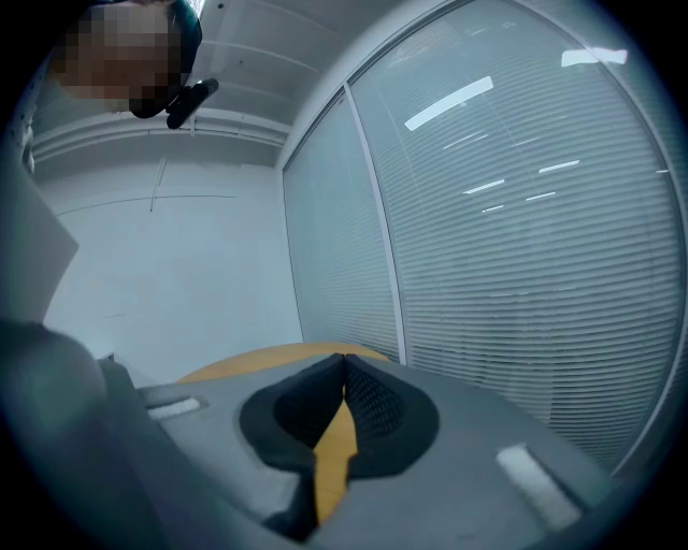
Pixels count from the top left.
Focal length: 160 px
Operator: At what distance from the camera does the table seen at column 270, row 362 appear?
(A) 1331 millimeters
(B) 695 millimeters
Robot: (B) 695 millimeters
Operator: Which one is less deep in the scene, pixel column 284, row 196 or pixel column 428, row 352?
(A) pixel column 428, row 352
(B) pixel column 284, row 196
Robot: (A) pixel column 428, row 352
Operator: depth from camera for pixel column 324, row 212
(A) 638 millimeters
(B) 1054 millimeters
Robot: (B) 1054 millimeters
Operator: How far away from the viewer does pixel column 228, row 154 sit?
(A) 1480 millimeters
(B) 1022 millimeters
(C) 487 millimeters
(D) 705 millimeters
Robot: (A) 1480 millimeters
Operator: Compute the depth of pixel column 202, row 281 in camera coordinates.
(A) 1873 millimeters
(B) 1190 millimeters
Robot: (B) 1190 millimeters
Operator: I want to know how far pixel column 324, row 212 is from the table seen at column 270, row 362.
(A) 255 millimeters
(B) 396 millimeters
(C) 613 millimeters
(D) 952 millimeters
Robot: (D) 952 millimeters
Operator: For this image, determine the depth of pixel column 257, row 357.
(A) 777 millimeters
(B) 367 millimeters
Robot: (A) 777 millimeters
